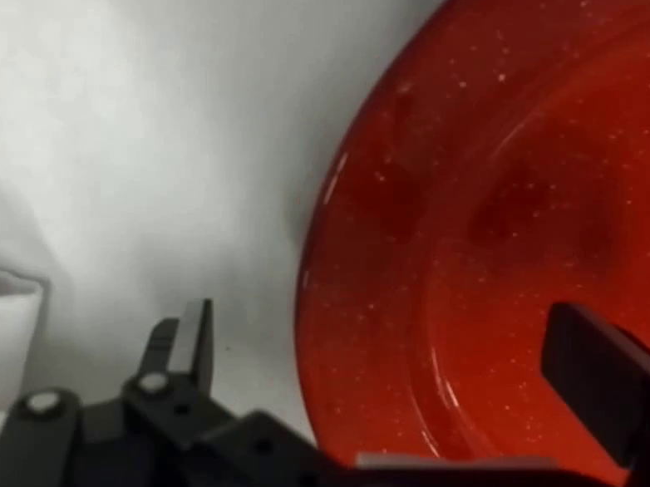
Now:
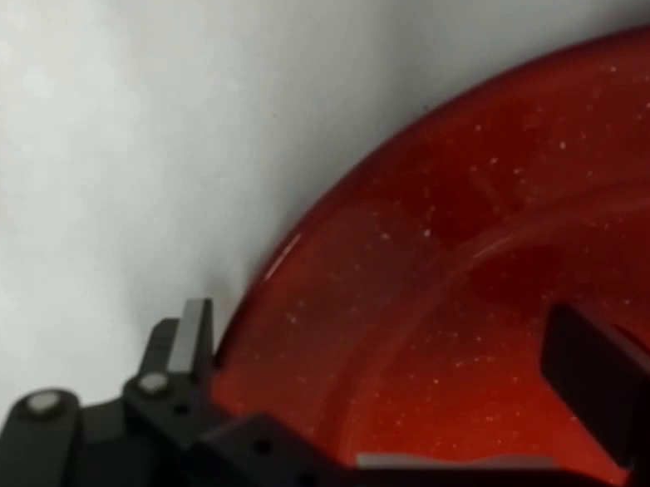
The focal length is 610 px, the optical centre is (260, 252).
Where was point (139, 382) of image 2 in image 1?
on the gripper
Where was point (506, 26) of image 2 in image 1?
out of view
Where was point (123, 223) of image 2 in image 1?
[277, 146]
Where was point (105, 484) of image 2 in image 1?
on the gripper
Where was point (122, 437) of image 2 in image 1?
on the gripper
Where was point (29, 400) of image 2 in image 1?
on the gripper
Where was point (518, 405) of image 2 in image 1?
out of view
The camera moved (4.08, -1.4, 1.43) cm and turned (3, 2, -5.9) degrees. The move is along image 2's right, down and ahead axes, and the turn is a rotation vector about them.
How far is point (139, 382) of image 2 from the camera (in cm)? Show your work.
Match in image 1: it moves with the camera, so can't triangulate
Depth ~ 11.7 cm
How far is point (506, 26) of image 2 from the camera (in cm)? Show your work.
Match in image 1: out of view, so can't triangulate
Depth ~ 15.0 cm
